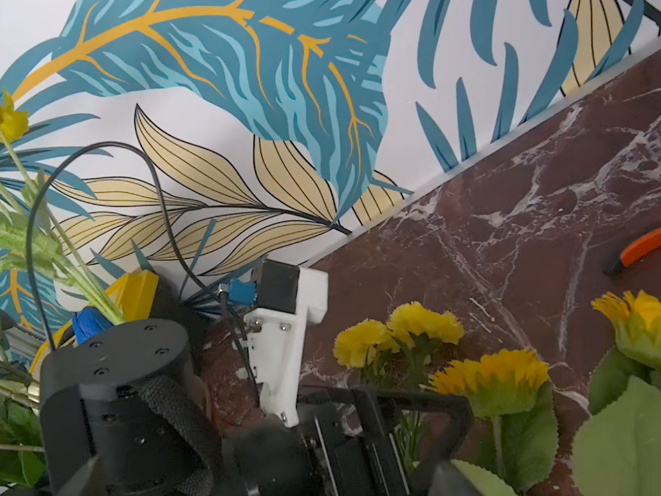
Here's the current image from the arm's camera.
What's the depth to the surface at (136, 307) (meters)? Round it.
About 0.66 meters.

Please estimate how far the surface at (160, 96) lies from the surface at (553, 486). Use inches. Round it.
About 22 inches.

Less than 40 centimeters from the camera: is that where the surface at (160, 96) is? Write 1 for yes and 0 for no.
0

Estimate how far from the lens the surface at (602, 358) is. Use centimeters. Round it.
About 39 centimeters.

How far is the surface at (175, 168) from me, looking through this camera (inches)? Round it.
About 24 inches.

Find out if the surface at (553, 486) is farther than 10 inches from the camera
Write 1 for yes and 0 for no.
1

